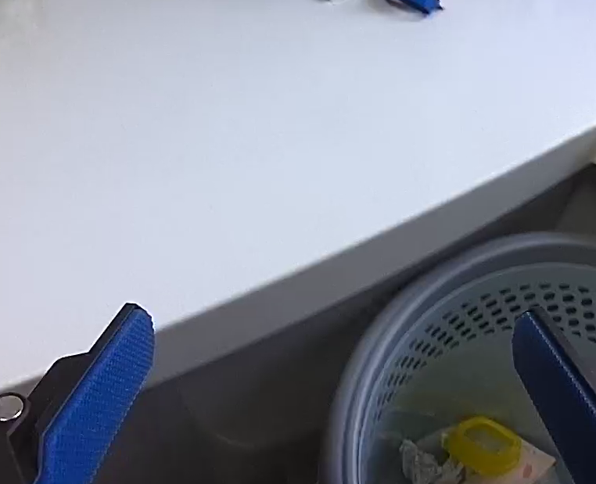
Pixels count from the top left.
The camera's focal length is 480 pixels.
Give me the depth of the white counter at (178,125). (in cm)
23.6 centimetres
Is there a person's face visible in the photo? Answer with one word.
No
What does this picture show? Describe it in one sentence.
Two blue-padded gripper fingers are held near a white tabletop and above a round grey bin with holes around its side, which has a yellow object and some crumpled white material inside.
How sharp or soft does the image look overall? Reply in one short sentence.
The image is somewhat soft and grainy.
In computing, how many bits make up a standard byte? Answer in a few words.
Eight bits
